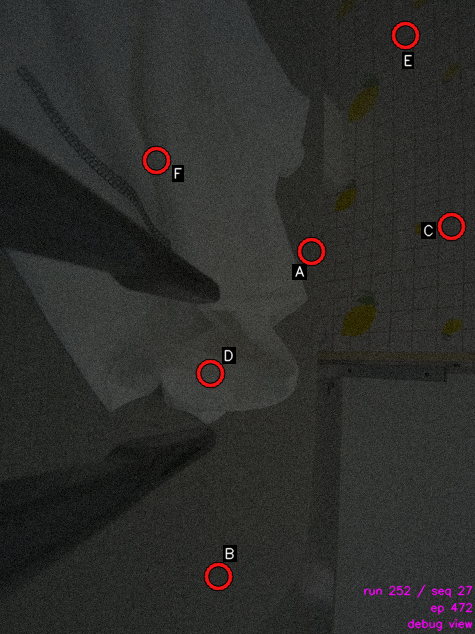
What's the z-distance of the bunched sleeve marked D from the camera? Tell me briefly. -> Looks like 18.0 centimetres.
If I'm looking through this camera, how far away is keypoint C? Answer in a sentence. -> It's roughly 73.7 centimetres from the lens.
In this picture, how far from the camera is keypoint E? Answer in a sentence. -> I'd estimate 87.5 centimetres.
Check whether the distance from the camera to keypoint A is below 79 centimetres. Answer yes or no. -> yes
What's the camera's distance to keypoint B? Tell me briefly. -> Depth: 25.1 centimetres.
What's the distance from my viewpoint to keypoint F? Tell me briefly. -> Roughly 20.7 centimetres.
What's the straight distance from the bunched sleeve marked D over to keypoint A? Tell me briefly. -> About 24.9 centimetres.
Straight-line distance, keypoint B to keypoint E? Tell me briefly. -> 121.4 centimetres or so.
